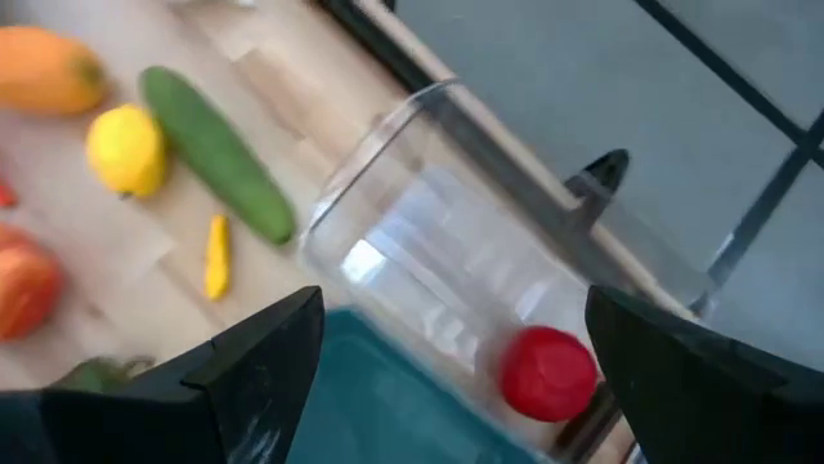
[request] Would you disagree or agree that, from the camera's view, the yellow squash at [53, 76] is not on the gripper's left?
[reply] disagree
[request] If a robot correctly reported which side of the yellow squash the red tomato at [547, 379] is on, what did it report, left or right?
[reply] right
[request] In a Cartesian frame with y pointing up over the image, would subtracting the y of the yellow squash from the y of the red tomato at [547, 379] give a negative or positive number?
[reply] negative
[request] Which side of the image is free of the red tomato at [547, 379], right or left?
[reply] left
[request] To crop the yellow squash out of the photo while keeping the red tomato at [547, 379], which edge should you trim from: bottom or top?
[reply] top
